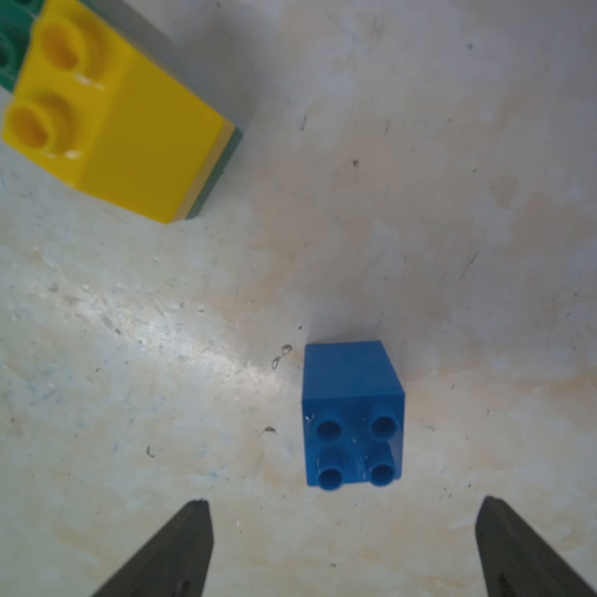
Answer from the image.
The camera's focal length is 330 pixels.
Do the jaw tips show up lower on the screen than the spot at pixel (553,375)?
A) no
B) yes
B) yes

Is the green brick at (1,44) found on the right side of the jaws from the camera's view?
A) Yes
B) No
B) No

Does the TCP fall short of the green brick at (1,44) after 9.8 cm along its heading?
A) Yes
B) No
B) No

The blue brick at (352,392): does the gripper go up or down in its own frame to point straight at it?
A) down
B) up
B) up

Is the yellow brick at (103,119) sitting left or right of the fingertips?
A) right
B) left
B) left

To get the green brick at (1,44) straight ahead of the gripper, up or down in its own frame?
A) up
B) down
A) up

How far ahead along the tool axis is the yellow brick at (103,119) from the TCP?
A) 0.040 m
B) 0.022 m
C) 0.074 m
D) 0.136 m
B) 0.022 m

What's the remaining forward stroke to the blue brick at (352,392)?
0.017 m

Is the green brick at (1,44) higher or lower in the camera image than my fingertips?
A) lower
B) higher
B) higher

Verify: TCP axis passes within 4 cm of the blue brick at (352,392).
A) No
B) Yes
B) Yes

